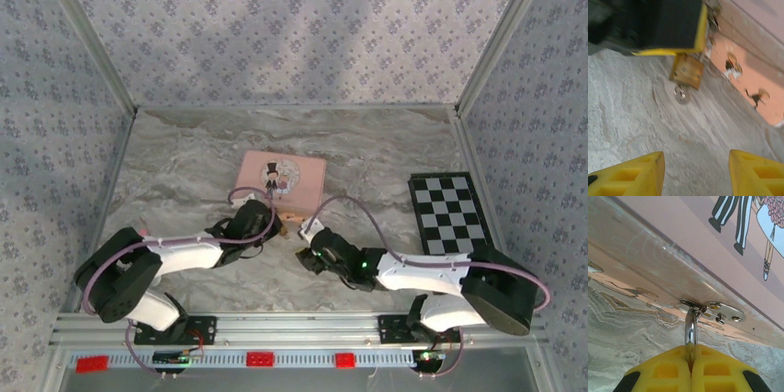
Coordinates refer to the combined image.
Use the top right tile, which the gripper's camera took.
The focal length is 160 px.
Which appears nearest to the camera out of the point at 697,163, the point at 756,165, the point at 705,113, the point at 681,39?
the point at 756,165

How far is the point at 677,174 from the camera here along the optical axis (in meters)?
0.149

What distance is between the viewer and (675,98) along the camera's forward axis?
7.18 inches

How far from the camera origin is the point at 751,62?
0.146m

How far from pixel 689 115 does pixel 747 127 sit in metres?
0.064

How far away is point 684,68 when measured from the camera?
13.0 centimetres

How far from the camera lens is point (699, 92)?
0.609 ft

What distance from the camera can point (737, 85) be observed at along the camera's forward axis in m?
0.183

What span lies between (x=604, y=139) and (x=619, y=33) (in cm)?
11.9

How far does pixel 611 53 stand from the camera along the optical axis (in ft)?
0.682

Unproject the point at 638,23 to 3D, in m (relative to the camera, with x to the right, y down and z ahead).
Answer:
(-0.025, -0.040, 0.087)

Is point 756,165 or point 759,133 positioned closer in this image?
point 756,165

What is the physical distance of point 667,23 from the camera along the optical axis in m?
0.090

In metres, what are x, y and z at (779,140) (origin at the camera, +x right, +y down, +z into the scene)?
(0.099, 0.045, 0.162)

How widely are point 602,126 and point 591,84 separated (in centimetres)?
5.4

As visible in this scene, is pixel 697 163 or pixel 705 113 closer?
pixel 697 163

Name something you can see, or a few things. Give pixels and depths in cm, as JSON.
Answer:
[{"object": "padlock", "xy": [687, 71], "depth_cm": 13.1}]

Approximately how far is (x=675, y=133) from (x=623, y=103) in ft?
0.222
